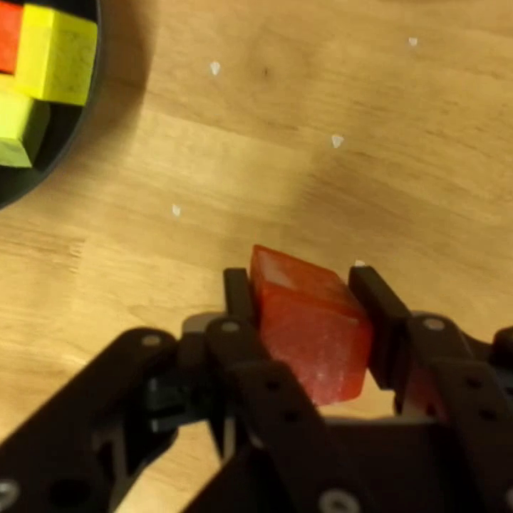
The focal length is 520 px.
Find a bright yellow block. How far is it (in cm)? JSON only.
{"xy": [57, 47], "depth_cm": 22.7}
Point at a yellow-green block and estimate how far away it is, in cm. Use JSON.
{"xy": [6, 123], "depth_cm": 23.9}
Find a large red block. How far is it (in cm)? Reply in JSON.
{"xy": [316, 328], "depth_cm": 15.1}
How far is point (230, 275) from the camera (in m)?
0.159
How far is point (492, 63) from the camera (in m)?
0.257
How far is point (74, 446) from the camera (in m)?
0.086
